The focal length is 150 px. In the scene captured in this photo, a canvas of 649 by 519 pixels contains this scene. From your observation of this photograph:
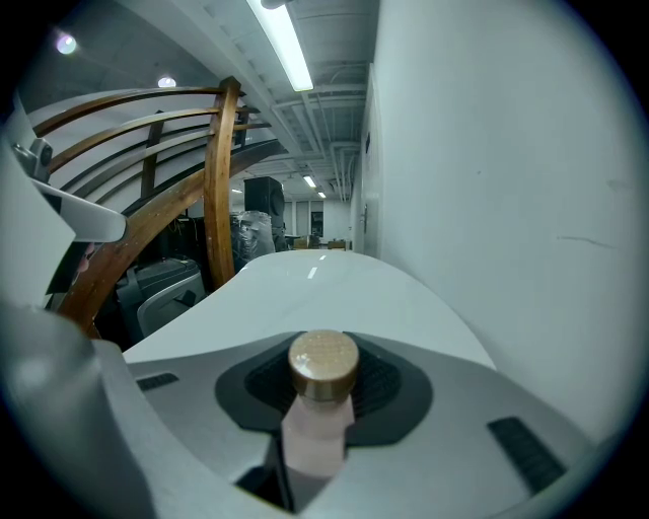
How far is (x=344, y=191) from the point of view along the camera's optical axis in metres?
3.454

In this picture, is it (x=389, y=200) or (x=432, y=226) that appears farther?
(x=389, y=200)

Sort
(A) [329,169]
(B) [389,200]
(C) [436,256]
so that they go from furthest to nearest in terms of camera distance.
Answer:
(A) [329,169]
(B) [389,200]
(C) [436,256]

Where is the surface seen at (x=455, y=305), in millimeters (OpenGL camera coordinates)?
(230, -82, -215)

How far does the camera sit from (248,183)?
6.538 feet

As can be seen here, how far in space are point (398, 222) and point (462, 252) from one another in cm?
37.7

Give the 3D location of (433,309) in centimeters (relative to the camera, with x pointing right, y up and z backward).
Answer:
(17.8, -8.3, -21.3)

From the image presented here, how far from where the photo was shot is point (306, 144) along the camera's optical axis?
2271 mm

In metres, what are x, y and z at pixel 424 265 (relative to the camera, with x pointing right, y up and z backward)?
(0.253, -0.015, -0.350)

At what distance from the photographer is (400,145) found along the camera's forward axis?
46.6 centimetres

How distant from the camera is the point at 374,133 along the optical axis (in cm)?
86.5

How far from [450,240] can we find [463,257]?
1.99 inches

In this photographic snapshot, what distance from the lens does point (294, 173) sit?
3.177 metres

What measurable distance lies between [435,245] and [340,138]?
93.13 inches

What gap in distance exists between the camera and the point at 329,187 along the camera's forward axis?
3.420 meters

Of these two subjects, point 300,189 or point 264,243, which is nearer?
point 264,243

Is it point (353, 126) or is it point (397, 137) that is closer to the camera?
point (397, 137)

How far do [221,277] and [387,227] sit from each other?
3.752 feet

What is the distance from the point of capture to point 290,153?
7.596 ft

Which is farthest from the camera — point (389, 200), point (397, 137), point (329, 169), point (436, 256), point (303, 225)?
point (303, 225)

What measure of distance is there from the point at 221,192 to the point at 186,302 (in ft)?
2.480

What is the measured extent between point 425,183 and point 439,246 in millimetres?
174

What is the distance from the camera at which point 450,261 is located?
243 mm
